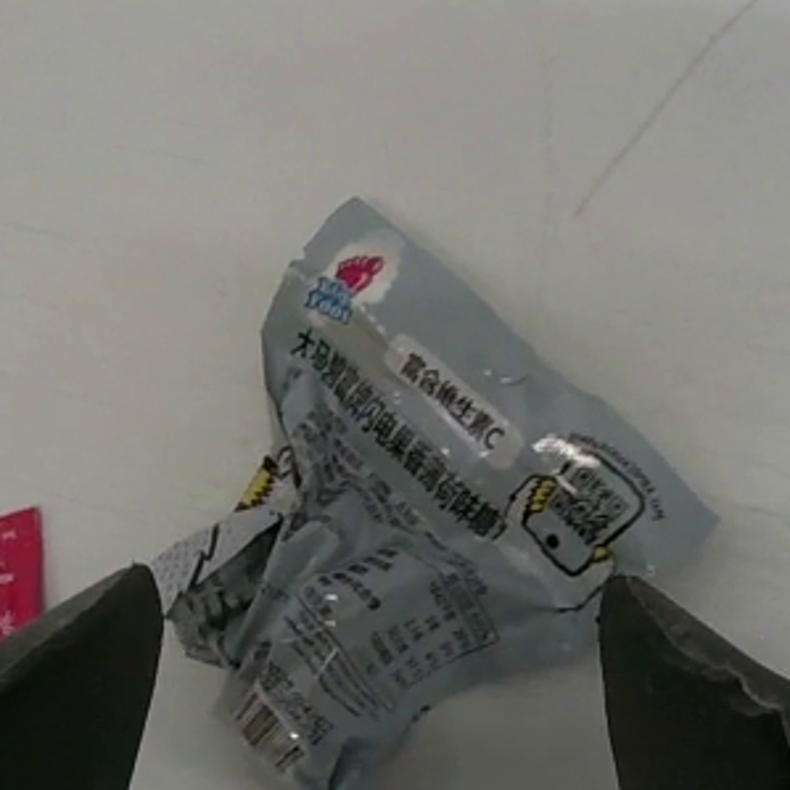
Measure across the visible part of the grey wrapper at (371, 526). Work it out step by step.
Actual size ≈ 7.7 cm
Edge pixels: (227, 672), (540, 358)
Size in the image = √((540 - 227)² + (672 - 358)²) = 443 px
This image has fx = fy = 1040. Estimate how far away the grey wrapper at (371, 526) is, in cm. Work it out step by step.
Distance from the camera = focal length · actual size / size in the image = 1040 · 7.7 / 443 = 18.1 cm
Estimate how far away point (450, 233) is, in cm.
20.2
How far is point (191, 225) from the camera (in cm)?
21.7
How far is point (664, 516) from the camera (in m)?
0.17
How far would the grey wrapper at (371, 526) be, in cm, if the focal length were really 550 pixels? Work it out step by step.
Distance from the camera = focal length · actual size / size in the image = 550 · 7.7 / 443 = 9.6 cm
